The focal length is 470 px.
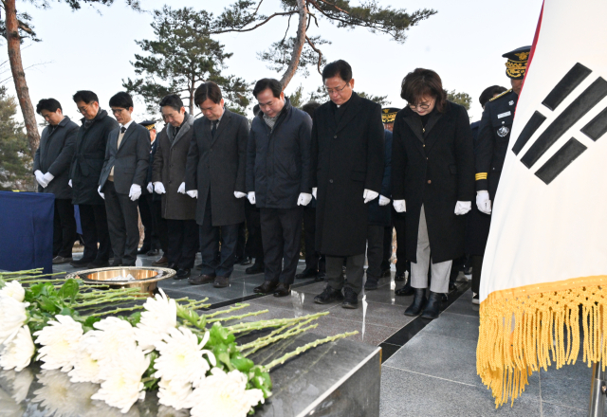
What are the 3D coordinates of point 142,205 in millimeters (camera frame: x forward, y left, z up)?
(7102, 2443, 50)

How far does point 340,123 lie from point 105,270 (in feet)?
7.14

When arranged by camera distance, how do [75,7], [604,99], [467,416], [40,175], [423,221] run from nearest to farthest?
[604,99] → [467,416] → [423,221] → [40,175] → [75,7]

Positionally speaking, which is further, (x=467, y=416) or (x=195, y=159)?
(x=195, y=159)

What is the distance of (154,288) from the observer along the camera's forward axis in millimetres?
2607

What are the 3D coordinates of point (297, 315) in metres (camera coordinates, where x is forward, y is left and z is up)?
(3.65, 0.05, -0.83)

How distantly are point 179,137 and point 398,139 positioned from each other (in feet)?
8.65

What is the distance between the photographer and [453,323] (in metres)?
3.43

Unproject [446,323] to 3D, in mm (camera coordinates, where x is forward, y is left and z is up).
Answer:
(3424, -1046, -844)

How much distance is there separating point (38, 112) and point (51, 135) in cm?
38

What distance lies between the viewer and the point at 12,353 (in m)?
1.18

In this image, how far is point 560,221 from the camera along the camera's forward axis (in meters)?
1.33

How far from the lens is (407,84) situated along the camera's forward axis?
337 centimetres

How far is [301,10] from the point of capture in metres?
13.4

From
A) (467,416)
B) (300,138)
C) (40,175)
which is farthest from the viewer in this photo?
(40,175)

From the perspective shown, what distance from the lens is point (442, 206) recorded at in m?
3.49

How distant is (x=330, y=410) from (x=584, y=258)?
2.69ft

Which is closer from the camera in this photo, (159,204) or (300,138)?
(300,138)

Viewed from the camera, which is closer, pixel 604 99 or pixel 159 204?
pixel 604 99

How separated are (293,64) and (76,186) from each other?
9443mm

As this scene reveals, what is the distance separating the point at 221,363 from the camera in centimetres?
95

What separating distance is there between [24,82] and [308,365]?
1234cm

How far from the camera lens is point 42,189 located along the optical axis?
6.41m
